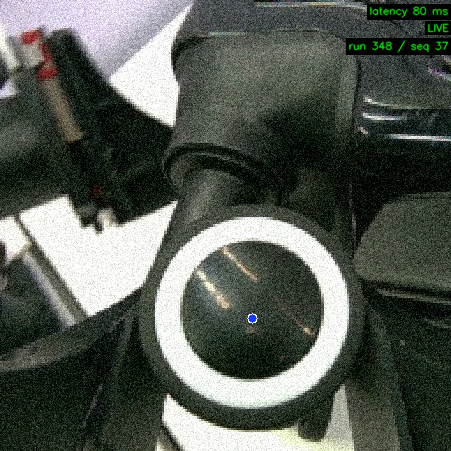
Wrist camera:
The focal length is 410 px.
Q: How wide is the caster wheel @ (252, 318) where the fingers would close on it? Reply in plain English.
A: About 2.3 inches across.
